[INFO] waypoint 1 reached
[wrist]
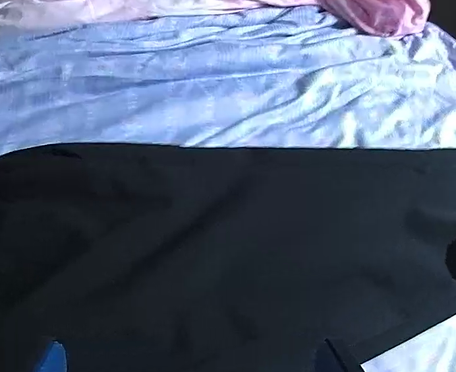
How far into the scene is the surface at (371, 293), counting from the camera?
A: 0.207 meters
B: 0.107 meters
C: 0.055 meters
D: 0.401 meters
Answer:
D: 0.401 meters
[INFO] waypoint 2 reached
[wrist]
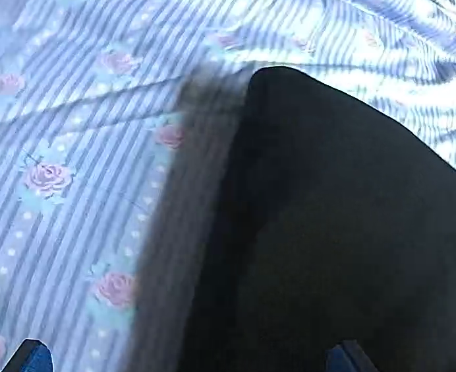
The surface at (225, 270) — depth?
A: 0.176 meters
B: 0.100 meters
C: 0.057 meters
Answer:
A: 0.176 meters
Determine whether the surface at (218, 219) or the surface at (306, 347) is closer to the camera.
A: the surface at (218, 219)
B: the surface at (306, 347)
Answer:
B: the surface at (306, 347)
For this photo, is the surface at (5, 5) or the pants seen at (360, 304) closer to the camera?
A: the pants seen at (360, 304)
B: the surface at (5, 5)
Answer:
A: the pants seen at (360, 304)
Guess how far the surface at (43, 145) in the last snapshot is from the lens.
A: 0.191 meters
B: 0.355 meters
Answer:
A: 0.191 meters
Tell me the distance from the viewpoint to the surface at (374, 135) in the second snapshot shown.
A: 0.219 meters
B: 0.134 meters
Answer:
A: 0.219 meters
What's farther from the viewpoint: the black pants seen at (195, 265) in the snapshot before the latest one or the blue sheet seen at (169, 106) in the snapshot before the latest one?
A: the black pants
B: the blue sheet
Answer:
B: the blue sheet
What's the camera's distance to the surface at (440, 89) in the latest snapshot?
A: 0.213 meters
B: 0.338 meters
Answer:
B: 0.338 meters
